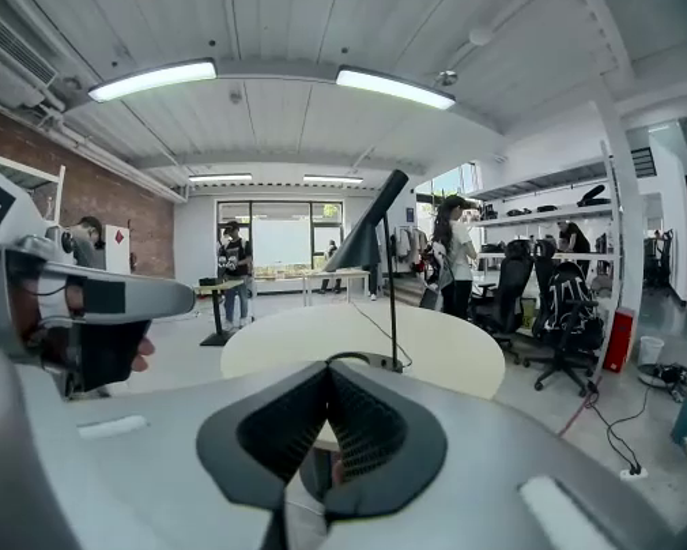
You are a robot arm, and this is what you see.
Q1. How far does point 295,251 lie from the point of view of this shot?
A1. Looks like 398 centimetres.

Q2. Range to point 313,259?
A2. Maybe 408 centimetres.

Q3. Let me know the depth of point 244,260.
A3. Looks like 211 centimetres.

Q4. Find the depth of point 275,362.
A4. I'd say 46 centimetres.

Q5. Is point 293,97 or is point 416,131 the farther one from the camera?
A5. It would be point 416,131.

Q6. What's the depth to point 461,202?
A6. That's 140 centimetres.

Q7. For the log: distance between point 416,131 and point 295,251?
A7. About 292 centimetres apart.

